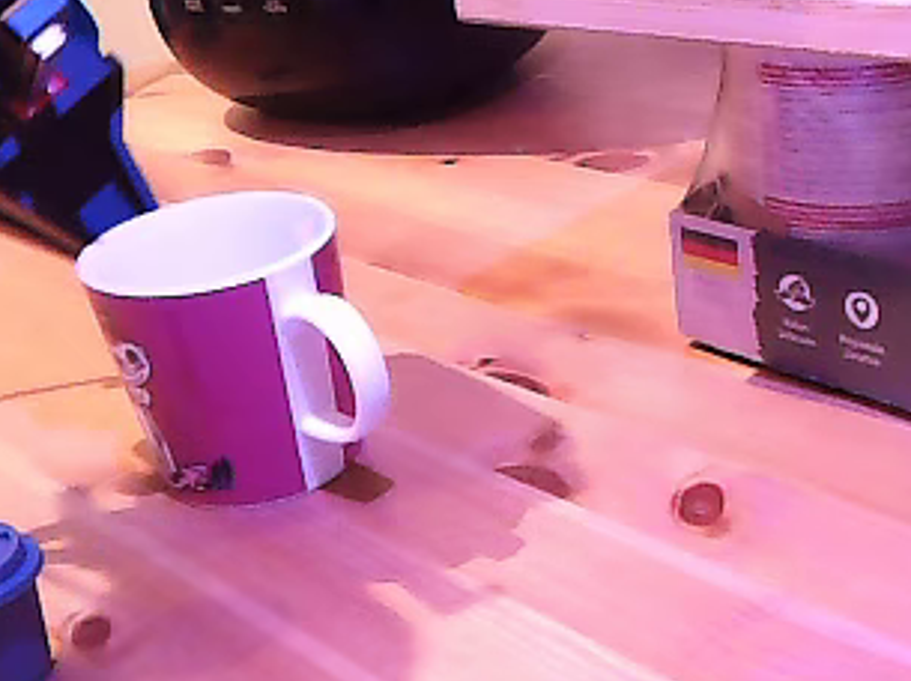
the cup at (228, 341) width: 8.2cm
range to the cup at (228, 341): 42.7cm
